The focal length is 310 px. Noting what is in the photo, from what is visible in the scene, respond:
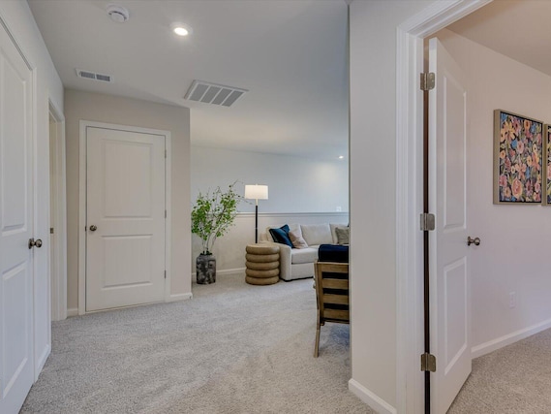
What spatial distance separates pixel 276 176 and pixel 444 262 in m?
4.82

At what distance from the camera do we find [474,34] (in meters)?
2.05

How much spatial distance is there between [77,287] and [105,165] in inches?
51.3

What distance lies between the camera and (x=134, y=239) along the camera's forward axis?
347 cm

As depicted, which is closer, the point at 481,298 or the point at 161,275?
the point at 481,298

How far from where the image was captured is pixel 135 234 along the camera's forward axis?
11.4ft

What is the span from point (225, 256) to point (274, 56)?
357cm

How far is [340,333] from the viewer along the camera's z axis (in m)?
2.70

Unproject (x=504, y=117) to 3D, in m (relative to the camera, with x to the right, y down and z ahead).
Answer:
(1.72, -0.67, 2.33)

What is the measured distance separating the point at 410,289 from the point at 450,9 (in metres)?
1.24

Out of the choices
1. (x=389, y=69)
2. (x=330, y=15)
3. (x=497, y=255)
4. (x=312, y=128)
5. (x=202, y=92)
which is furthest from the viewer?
(x=312, y=128)

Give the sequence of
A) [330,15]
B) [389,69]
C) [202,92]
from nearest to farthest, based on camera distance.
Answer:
[389,69], [330,15], [202,92]

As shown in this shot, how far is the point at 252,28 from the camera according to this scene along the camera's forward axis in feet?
6.84

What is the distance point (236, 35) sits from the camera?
217cm

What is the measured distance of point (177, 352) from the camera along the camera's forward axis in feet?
7.73

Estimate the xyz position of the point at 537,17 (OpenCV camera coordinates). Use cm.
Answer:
(158, -114, 186)

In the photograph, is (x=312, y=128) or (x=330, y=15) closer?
(x=330, y=15)

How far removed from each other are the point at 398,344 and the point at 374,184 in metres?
0.81

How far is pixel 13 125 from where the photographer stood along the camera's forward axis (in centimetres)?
160

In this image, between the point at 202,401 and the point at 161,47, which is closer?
the point at 202,401

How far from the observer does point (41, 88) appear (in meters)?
2.15

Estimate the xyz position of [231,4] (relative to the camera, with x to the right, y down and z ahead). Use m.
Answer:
(-0.26, -1.21, 1.85)

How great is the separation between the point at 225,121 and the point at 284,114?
826 millimetres
